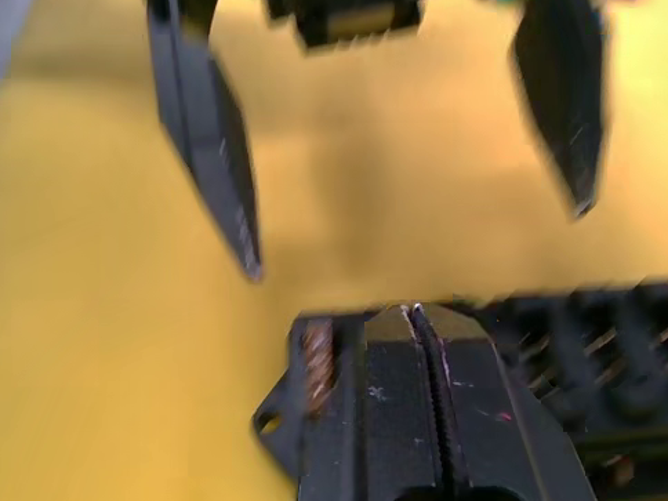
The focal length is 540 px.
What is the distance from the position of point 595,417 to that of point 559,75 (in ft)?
0.256

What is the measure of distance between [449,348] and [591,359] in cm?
6.5

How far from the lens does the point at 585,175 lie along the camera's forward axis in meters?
0.118

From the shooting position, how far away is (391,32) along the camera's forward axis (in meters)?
0.157

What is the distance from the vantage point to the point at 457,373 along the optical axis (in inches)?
2.66

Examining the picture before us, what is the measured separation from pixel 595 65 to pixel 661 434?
0.267ft

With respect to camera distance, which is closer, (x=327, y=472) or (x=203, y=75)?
(x=327, y=472)

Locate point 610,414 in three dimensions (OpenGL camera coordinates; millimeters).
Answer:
(58, -35, -109)

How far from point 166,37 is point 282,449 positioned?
96 mm

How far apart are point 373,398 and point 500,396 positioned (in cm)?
1.5

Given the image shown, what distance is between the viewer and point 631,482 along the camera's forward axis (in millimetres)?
111

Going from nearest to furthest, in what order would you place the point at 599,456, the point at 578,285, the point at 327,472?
the point at 327,472 < the point at 599,456 < the point at 578,285

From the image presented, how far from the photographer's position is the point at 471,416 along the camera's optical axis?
0.061 metres

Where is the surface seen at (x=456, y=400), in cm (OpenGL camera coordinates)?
(1.5, -1.8, -6.3)

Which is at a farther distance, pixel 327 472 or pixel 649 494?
pixel 649 494

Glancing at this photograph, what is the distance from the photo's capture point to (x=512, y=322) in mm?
129

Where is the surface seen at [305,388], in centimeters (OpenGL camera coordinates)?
(-0.6, -3.1, -12.1)

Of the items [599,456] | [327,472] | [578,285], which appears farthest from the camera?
[578,285]

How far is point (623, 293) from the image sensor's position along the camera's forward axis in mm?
129

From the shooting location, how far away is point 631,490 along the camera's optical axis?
0.110 metres

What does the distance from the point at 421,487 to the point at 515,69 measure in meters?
0.119

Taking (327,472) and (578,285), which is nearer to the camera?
(327,472)

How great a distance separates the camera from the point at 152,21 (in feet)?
0.417
